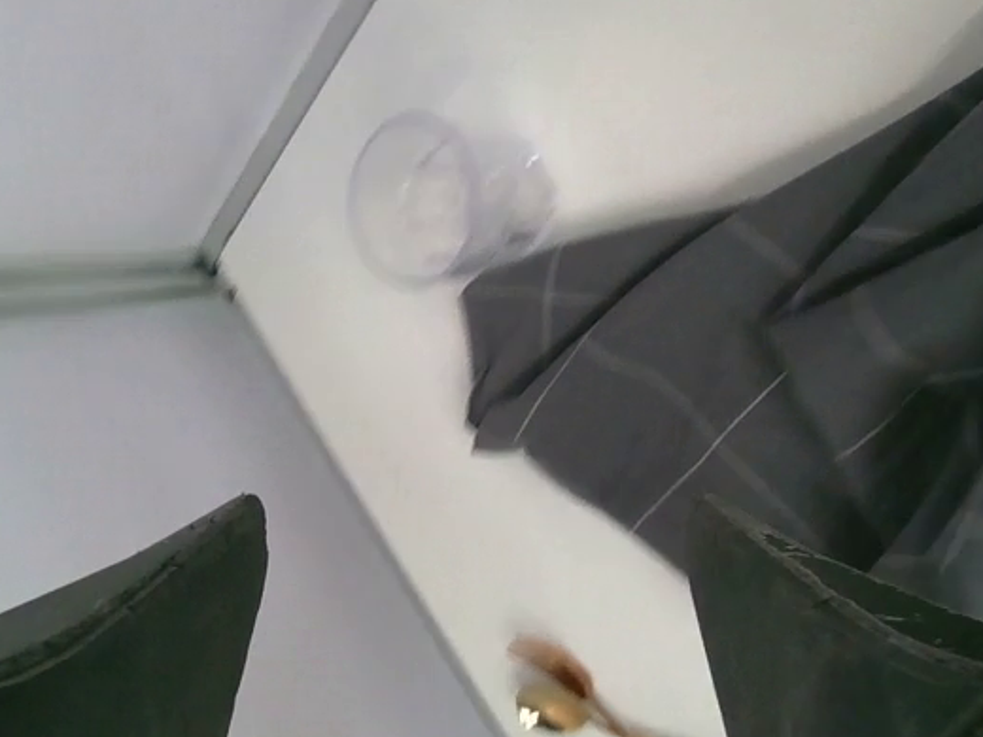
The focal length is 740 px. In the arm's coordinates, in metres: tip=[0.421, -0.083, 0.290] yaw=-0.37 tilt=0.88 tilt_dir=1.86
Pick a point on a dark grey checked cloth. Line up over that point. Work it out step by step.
Dark grey checked cloth: at (842, 356)
Spot straight below the gripper: (787, 366)
Error right in the image ≈ 0.022 m
Error up in the image ≈ 0.006 m
Image right, in the arm's axes = (cos(yaw), sin(yaw)) = (cos(-0.37), sin(-0.37)) = (0.932, -0.362)
Image up, in the arm's axes = (-sin(yaw), cos(yaw)) = (0.362, 0.932)
Move = error right · image right + error up · image up = 0.022 · (0.932, -0.362) + 0.006 · (0.362, 0.932) = (0.023, -0.002) m
Target = tip + move = (0.421, -0.083) + (0.023, -0.002) = (0.444, -0.085) m
Distance to move = √(0.023² + (-0.002)²) = 0.023 m
Already lined up (within 0.02 m)? 0.023 ≥ 0.02, so no
